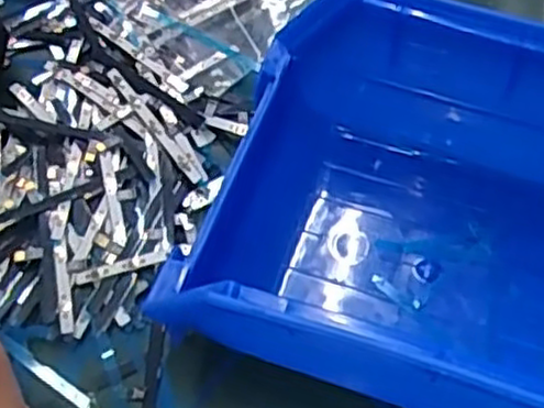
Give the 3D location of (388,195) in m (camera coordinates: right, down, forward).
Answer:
(0.041, -0.003, 0.269)

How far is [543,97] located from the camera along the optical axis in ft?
0.751

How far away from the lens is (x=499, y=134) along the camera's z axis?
0.824 ft

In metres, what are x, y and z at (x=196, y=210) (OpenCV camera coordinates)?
(-0.026, 0.002, 0.275)

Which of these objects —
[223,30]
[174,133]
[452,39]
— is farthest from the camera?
[223,30]

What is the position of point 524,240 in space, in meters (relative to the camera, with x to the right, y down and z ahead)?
(0.085, 0.012, 0.260)

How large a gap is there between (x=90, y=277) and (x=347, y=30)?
0.377 ft

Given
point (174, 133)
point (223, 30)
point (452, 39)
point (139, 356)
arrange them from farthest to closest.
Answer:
point (223, 30), point (174, 133), point (139, 356), point (452, 39)

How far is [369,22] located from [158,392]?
0.130m

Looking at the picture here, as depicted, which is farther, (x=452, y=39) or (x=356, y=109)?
(x=356, y=109)

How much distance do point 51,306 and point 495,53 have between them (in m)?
0.158

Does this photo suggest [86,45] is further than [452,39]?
Yes

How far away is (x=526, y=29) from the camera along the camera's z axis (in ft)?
0.705

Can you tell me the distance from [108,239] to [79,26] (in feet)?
0.320

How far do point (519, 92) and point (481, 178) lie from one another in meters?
0.043

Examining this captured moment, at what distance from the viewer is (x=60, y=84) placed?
0.953ft

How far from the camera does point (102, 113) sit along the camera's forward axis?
0.284 meters

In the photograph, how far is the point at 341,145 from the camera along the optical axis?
0.918ft

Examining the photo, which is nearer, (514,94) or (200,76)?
(514,94)

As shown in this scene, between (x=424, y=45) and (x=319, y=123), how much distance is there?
0.060 metres

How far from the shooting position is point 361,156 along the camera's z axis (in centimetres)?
27.6

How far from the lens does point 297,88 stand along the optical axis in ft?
0.874

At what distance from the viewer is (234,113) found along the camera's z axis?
0.945ft
